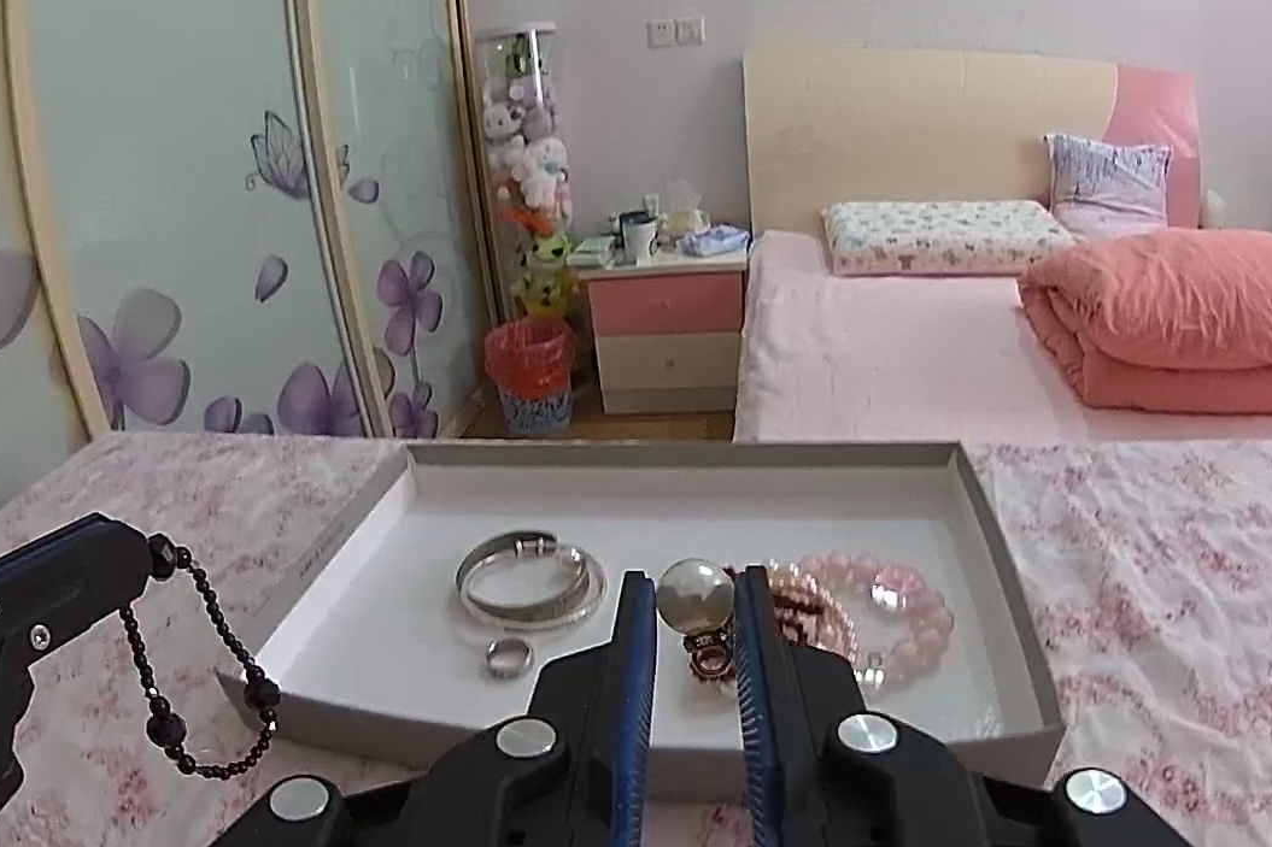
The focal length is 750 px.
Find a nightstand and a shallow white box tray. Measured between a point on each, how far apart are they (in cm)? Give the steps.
Nightstand: at (667, 323), depth ≈ 207.9 cm
Shallow white box tray: at (371, 648), depth ≈ 31.1 cm
Difference in the image plane ≈ 35.3 cm
Depth difference = 207.9 − 31.1 = 176.8 cm
Straight-line distance = √(difference in the image plane² + depth difference²) = √(35.3² + 176.8²) = 180.3 cm
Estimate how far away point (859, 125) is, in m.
2.059
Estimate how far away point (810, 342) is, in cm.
145.6
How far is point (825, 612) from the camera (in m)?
0.291
